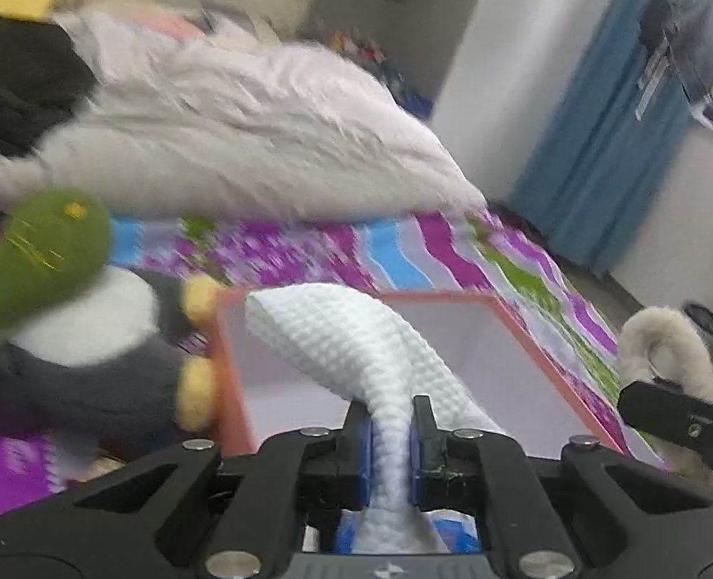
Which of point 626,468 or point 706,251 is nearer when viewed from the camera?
point 626,468

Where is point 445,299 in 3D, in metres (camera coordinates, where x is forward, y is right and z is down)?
(0.554, 0.094, 0.010)

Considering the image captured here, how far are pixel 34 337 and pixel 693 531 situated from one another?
0.433 meters

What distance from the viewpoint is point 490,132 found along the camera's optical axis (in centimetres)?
218.0

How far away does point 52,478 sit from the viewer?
364mm

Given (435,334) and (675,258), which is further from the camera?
(675,258)

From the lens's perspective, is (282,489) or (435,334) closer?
(282,489)

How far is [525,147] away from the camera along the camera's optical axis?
235.7cm

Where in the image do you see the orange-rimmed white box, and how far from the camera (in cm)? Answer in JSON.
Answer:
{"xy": [233, 378], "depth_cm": 36.9}

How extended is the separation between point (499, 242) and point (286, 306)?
871mm

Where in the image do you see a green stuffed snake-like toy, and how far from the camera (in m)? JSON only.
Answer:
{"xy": [38, 258], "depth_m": 0.363}

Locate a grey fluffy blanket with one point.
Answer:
(251, 137)

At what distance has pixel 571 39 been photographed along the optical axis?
6.619 feet

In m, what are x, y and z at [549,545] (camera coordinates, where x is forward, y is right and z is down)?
(0.062, 0.026, 0.035)

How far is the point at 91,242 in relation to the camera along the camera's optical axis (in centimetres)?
39.5

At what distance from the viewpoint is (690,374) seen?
6.90 inches

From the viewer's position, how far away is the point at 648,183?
6.691 feet

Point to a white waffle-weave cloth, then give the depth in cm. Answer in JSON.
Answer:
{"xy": [350, 335], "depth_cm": 14.5}

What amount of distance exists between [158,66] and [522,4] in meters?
1.466

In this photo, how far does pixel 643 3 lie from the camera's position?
1.823 meters

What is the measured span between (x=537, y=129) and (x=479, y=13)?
760 millimetres
